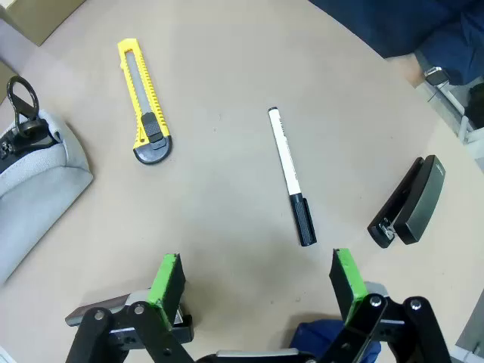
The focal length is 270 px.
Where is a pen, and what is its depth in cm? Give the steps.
Pixel: (299, 206)
Edges: (275, 107), (309, 245)
Size in the image = sqrt((309 - 275)^2 + (245 - 107)^2) = 142 px
True size ≈ 14.1 cm
Depth = focal length * true size / size in the image = 270 * 14.1 / 142 = 26.8 cm
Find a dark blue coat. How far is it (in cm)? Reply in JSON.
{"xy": [444, 29], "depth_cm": 24.3}
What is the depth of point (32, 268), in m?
0.218
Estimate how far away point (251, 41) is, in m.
0.277
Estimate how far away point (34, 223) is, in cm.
19.8
